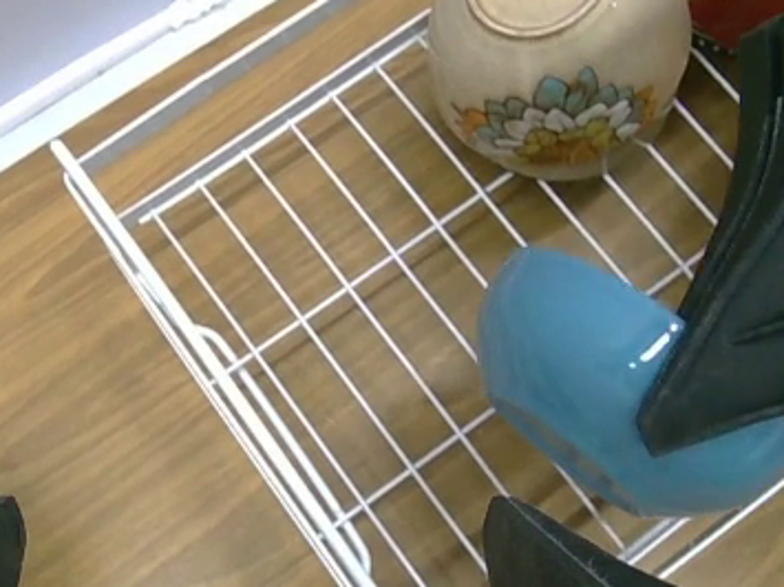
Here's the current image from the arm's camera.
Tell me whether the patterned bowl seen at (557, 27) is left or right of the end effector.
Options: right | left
right
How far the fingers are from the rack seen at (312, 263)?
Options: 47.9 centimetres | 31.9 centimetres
31.9 centimetres
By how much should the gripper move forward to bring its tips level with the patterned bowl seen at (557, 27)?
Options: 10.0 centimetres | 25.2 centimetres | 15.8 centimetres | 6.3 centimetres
25.2 centimetres
